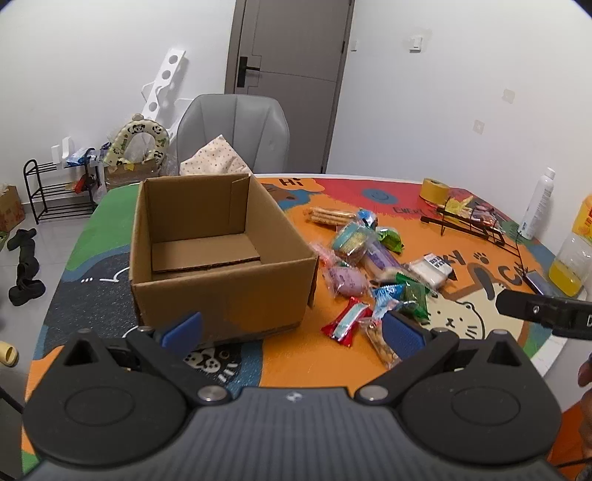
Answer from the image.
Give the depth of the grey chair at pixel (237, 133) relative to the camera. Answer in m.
1.099
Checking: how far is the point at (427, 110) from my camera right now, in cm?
110.4
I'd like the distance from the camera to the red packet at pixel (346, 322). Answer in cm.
28.2
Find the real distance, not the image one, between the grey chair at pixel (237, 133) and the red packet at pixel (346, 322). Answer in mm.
1038
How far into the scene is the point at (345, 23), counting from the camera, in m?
1.572
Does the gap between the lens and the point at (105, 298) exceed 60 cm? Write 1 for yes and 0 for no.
0
